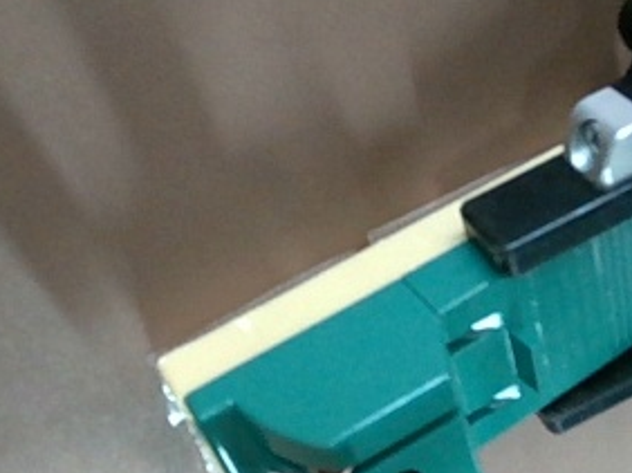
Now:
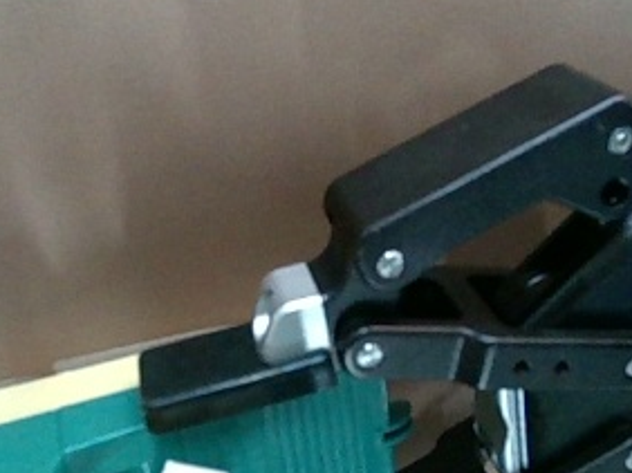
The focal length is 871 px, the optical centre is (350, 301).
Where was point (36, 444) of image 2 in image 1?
[406, 312]
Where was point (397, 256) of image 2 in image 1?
out of view
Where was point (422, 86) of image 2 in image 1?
out of view
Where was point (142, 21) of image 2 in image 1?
out of view
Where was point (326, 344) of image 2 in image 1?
out of view
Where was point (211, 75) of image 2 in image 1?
out of view
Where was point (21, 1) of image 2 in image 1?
out of view
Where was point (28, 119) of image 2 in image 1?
out of view
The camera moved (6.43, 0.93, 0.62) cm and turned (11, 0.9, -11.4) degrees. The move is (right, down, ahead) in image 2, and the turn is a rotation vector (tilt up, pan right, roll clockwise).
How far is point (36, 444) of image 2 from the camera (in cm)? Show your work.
Same point in image 1: (406, 312)
Lens distortion: small
Corrected for the turn = (406, 312) rotated by (-11, -0.9, 11.4) degrees = (373, 490)
Shift in x = 373 - 36 = 337 px
Pixels from centre = 373 - 350 = 23 px
Depth = (focal length * move right - pixels from centre * move ahead) / shift = (871 * 6.43 - 23 * 0.62) / 337 = (5600.53 - 14.26) / 337 = 5586.27 / 337 = 16.6 cm
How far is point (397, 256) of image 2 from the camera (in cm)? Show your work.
Same point in image 1: out of view, so can't triangulate
Estimated depth ~ 15.9 cm
